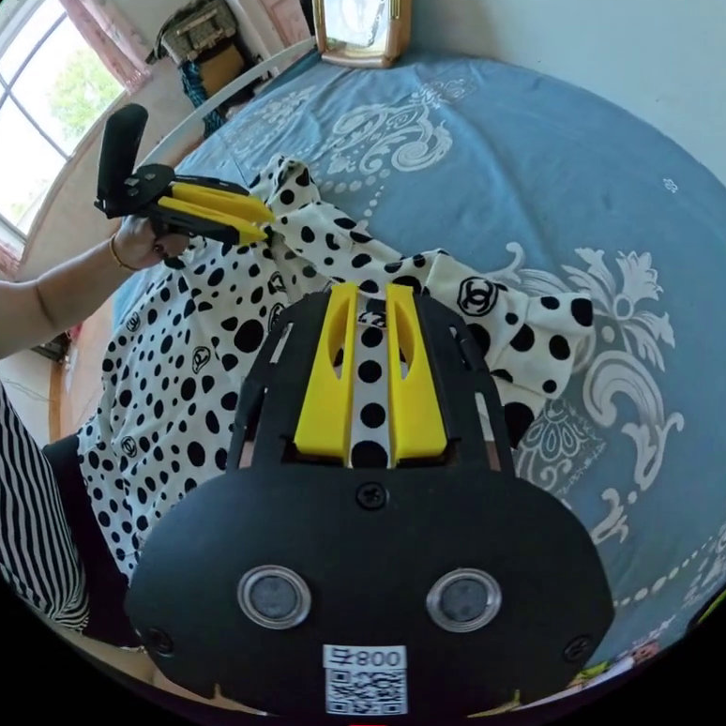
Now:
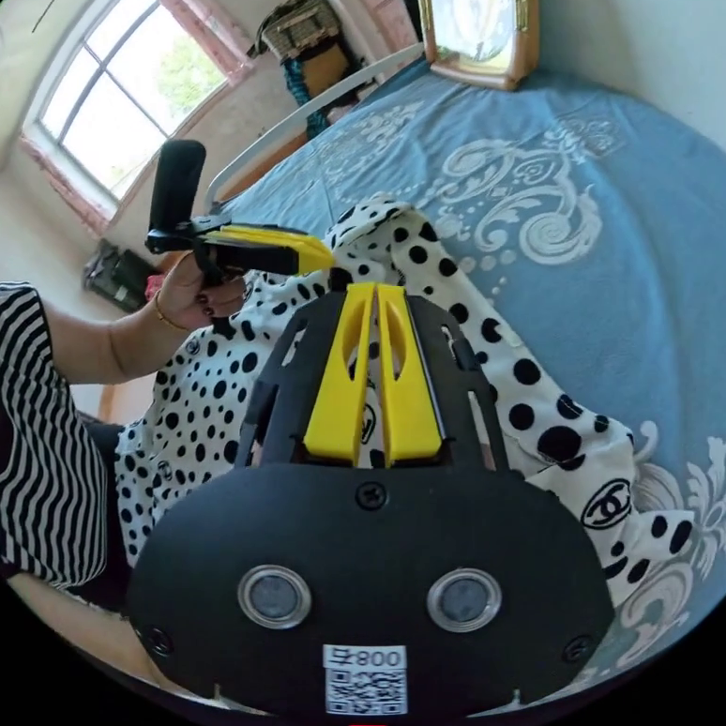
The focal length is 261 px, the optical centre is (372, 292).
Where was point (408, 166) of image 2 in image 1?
[305, 133]
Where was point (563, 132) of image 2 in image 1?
[425, 91]
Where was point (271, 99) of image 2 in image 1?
[167, 105]
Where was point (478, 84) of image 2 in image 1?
[361, 66]
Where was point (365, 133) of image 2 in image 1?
[266, 117]
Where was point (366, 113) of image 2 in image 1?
[265, 101]
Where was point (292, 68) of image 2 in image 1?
[190, 70]
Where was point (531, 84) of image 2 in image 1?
[403, 62]
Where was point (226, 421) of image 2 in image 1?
[178, 366]
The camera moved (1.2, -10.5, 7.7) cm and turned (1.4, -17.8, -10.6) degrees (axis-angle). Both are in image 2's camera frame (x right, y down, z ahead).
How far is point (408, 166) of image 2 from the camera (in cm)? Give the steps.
Same point in image 1: (305, 133)
Lens distortion: too large to triangulate
Depth ≈ 40.5 cm
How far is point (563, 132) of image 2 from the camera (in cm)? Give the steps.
Same point in image 1: (425, 91)
Lens distortion: too large to triangulate
Depth ≈ 27.3 cm
